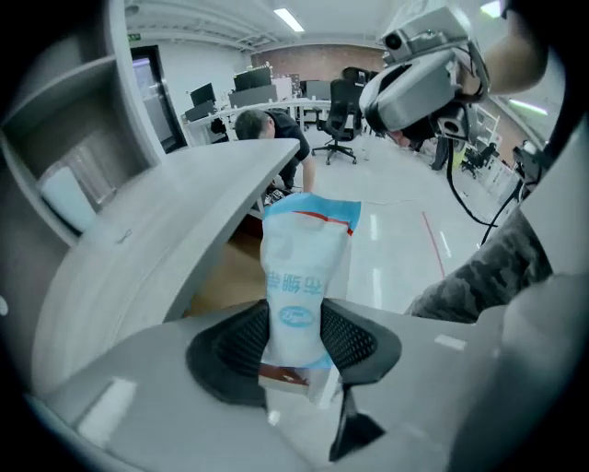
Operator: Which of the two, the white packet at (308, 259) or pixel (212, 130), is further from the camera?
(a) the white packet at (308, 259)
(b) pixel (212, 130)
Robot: (b)
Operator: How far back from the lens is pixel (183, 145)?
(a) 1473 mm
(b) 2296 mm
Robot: (b)
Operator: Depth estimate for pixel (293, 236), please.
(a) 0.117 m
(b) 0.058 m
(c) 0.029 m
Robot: (a)
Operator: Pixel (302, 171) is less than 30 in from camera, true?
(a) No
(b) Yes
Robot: (a)
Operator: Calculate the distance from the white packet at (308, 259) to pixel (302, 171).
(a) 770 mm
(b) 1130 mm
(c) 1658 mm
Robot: (c)
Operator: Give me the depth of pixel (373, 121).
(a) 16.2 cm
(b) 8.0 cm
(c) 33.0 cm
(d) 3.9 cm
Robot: (b)
